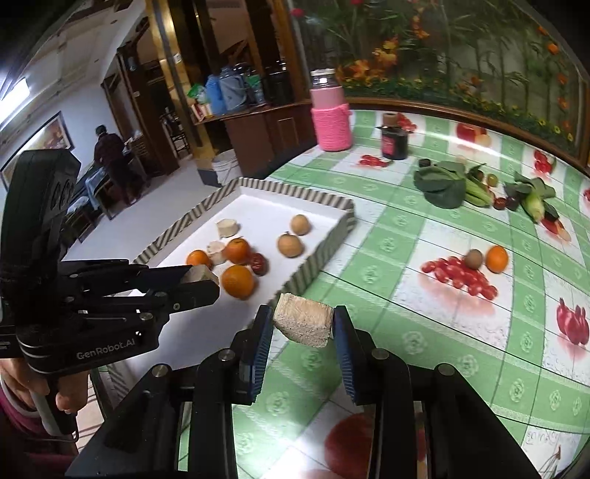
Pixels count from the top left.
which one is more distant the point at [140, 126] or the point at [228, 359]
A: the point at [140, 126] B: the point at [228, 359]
A: the point at [140, 126]
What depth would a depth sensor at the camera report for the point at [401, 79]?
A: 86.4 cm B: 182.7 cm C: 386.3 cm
A: 86.4 cm
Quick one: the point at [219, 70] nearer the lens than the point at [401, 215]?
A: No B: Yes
A: No
